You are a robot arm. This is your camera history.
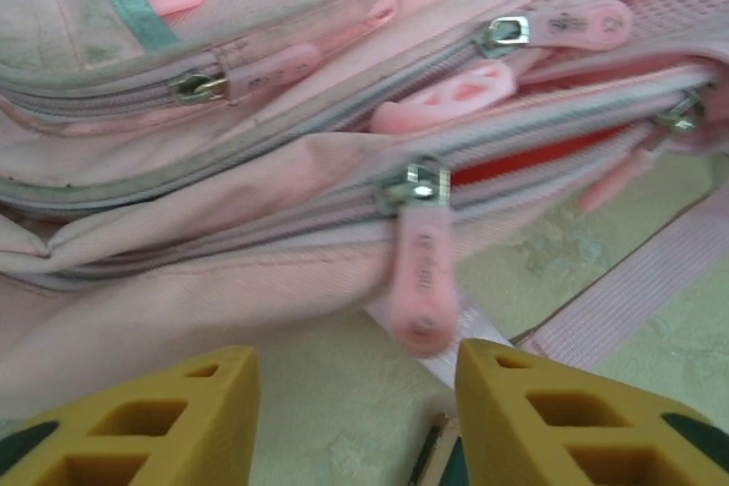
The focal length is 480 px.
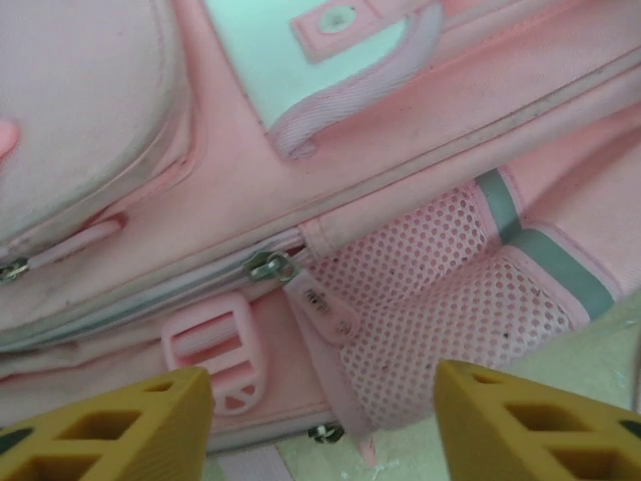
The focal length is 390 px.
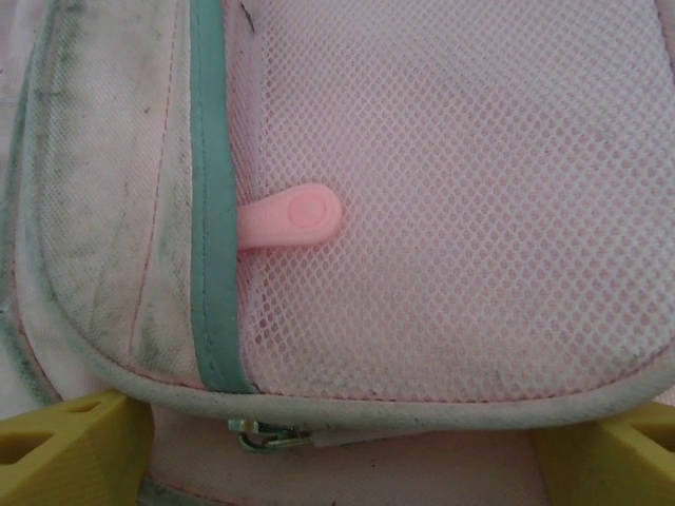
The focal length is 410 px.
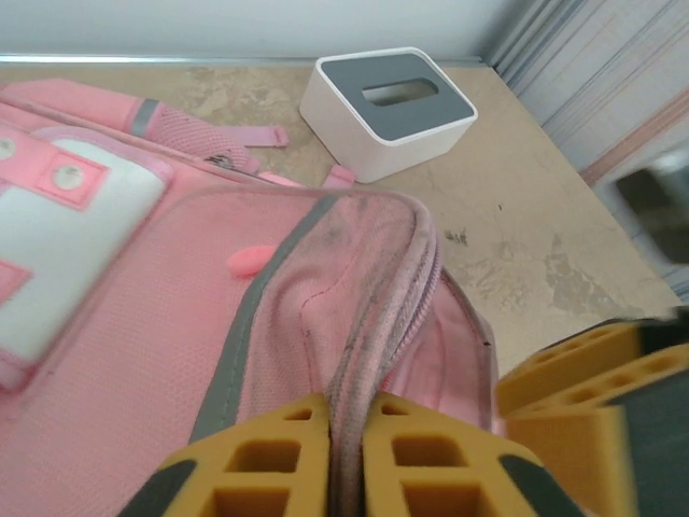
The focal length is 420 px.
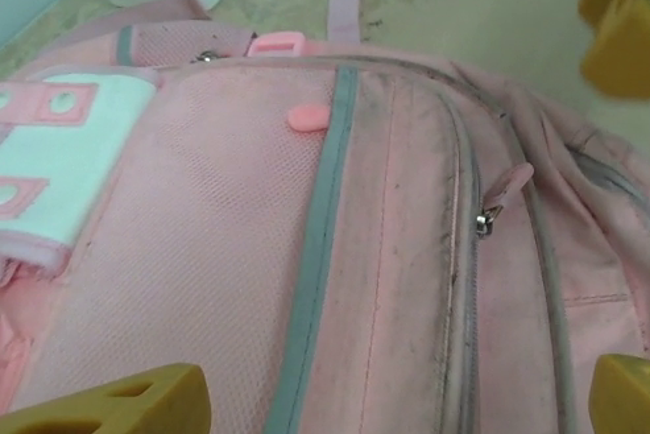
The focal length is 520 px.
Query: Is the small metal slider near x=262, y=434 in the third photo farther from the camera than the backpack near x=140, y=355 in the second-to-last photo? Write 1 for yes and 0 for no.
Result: 0
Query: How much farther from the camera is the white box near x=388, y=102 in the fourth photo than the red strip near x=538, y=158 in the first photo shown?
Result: 0.338m
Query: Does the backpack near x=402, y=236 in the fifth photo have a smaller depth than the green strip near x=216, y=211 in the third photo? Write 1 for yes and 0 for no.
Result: 0
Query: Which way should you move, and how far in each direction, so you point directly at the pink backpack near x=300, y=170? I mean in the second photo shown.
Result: 0.008m left and 0.036m up
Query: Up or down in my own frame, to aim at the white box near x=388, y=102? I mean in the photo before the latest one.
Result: up
